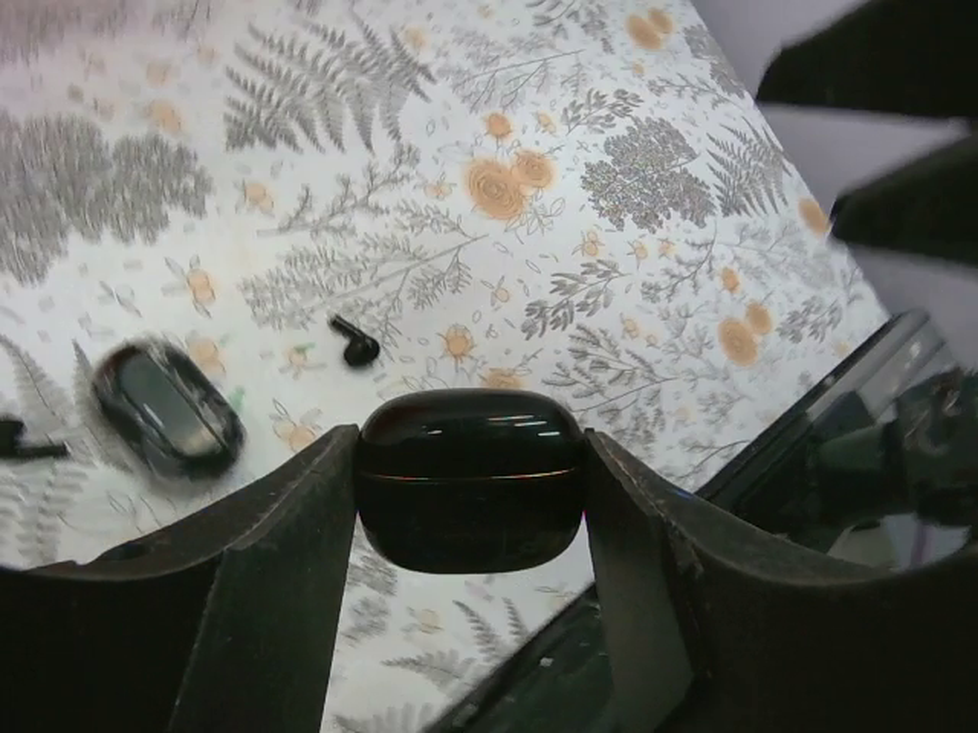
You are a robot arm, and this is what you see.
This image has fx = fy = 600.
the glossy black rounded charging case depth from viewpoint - 12.9 cm
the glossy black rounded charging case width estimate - 5.1 cm
